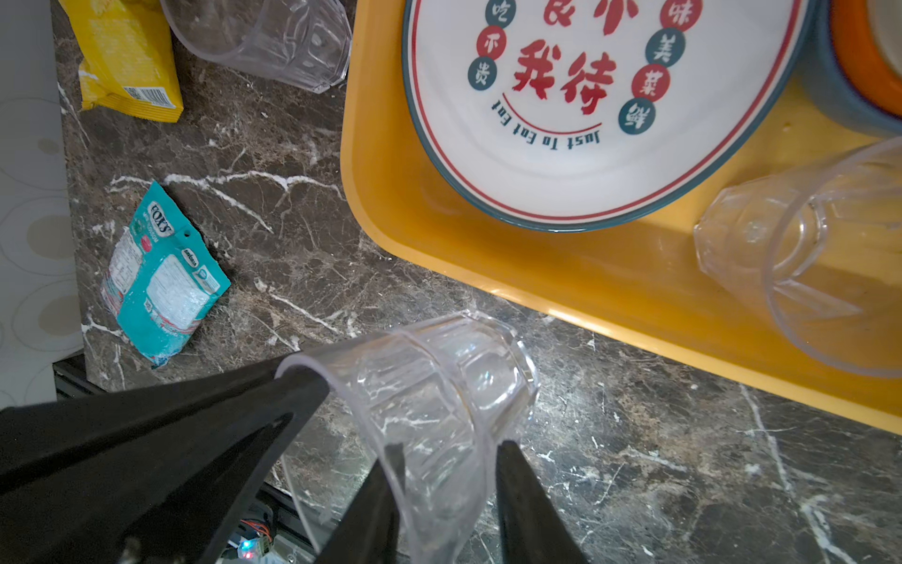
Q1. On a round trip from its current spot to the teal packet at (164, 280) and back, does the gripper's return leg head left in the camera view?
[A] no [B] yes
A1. A

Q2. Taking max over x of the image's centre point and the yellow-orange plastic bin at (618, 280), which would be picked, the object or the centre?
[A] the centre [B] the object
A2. B

